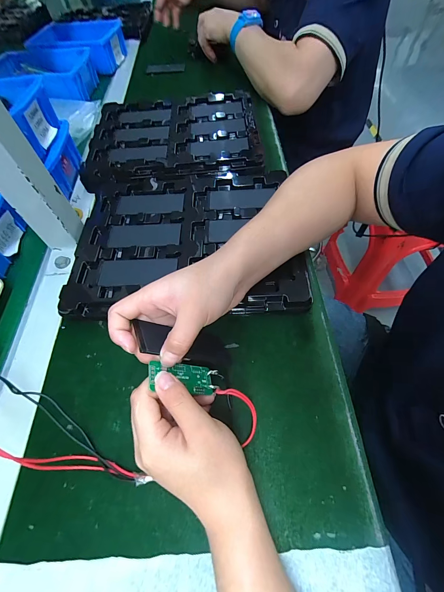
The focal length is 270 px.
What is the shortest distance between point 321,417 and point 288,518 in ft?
0.267

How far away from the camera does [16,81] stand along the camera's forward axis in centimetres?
37.7

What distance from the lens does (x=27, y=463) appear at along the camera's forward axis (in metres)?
0.209

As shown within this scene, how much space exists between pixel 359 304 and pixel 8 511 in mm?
1073

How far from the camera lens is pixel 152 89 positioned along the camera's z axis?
2.110 ft

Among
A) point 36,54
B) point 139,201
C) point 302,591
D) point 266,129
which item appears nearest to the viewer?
point 302,591

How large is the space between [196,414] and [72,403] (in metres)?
0.151

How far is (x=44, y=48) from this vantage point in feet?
1.893

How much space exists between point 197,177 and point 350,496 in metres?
0.403

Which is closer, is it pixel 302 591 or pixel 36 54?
pixel 302 591

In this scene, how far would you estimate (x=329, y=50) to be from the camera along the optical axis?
17.90 inches

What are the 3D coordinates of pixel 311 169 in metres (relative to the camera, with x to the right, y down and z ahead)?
(0.100, -0.142, 0.303)

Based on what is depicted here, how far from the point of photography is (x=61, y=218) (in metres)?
0.324

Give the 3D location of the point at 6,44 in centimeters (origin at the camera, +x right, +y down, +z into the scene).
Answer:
(-61.9, -72.2, 77.9)

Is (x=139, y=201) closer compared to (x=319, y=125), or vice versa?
(x=139, y=201)

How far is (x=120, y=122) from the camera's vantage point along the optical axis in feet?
1.549

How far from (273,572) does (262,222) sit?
0.835 feet

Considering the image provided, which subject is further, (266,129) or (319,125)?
(319,125)

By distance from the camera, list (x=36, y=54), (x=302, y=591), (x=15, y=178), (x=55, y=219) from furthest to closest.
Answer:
(x=36, y=54) → (x=55, y=219) → (x=15, y=178) → (x=302, y=591)

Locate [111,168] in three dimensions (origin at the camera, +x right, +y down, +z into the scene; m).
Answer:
(-0.164, -0.189, 0.405)

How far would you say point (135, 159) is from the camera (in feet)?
1.363

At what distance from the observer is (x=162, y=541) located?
8.30 inches

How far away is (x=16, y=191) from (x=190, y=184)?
205mm
